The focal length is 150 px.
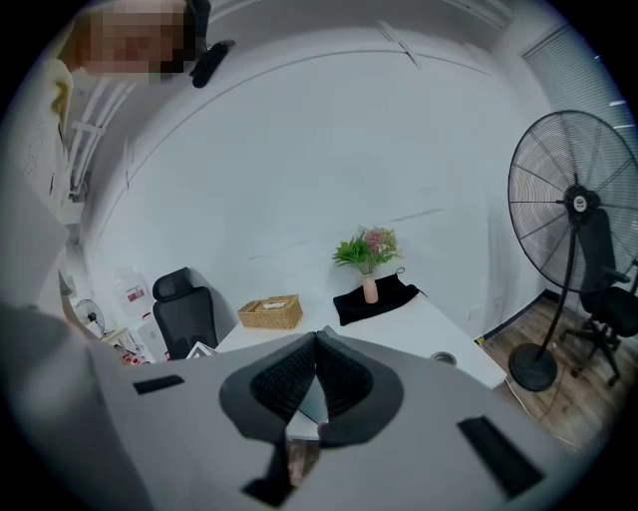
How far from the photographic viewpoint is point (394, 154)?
1.878 ft

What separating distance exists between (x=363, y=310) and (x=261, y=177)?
2.436 ft

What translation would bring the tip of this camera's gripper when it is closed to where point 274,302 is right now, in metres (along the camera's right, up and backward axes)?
(-0.186, -0.146, -0.528)

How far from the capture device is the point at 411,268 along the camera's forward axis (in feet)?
2.20

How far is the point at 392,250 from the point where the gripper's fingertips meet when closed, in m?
0.51

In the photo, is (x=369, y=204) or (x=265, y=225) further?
(x=265, y=225)

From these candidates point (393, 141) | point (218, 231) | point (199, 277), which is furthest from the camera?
point (199, 277)

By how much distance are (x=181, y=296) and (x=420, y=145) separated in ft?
5.01

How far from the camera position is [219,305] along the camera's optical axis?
2.640ft

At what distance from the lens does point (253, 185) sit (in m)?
0.65

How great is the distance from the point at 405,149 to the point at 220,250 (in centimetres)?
106.2

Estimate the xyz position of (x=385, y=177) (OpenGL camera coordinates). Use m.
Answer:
(0.302, 0.364, -0.601)

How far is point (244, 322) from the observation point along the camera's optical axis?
25.22 inches

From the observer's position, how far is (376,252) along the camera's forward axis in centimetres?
51.3

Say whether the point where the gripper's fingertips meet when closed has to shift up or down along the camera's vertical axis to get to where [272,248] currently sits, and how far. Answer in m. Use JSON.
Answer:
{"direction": "up", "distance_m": 0.100}

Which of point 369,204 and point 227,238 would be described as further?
point 227,238

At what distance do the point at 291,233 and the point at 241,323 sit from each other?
531mm

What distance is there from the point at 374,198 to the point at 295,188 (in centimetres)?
35.8

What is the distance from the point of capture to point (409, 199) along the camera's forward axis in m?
0.61

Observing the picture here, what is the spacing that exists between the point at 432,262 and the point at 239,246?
980mm

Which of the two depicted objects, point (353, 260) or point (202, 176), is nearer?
point (353, 260)

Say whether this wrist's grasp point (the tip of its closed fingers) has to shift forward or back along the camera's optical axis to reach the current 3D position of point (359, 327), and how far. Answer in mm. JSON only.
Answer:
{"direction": "forward", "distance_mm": 372}

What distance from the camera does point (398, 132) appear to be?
1.786ft

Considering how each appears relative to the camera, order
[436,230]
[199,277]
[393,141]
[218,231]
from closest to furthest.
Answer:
[393,141], [436,230], [218,231], [199,277]

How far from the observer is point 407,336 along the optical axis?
14.47 inches

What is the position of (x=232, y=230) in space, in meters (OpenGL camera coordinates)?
(-0.439, 0.142, -0.706)

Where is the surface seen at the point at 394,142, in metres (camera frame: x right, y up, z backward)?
(0.354, 0.540, -0.559)
